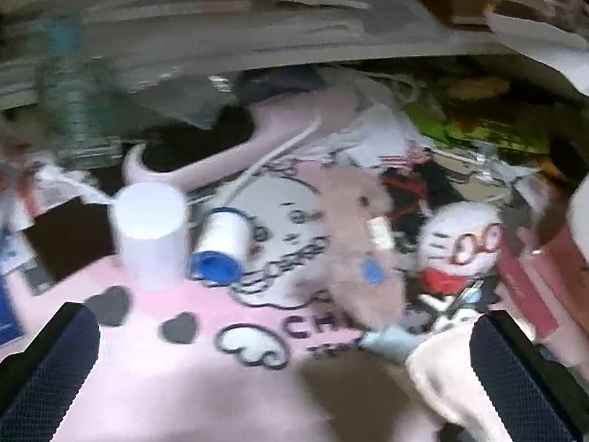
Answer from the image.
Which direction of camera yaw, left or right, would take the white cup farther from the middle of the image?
Right.

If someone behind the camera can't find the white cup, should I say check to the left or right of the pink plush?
Left.

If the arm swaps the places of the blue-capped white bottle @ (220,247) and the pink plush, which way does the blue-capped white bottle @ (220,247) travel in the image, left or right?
Right.

